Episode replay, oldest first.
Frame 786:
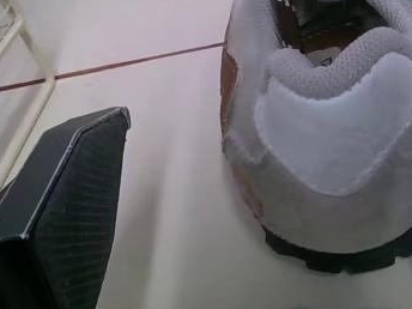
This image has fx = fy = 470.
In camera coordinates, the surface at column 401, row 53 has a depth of 3 inches.
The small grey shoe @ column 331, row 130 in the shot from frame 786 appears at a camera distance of 3 inches.
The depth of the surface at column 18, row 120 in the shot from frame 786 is 8 inches.
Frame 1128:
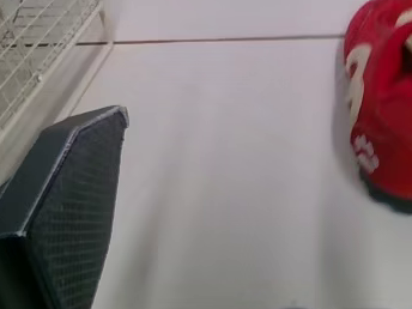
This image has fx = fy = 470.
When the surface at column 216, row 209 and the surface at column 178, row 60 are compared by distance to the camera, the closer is the surface at column 216, row 209.
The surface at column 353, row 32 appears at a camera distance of 10 inches.
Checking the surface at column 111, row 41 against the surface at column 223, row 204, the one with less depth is the surface at column 223, row 204.
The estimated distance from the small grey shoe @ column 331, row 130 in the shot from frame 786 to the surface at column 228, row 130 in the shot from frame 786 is 1 inch.
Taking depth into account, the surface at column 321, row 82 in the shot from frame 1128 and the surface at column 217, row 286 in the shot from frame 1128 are 5 inches apart.
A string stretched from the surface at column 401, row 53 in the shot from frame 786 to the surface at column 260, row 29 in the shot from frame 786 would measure 1 inch.
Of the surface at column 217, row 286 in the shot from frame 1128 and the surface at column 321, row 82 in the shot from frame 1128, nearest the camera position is the surface at column 217, row 286 in the shot from frame 1128.
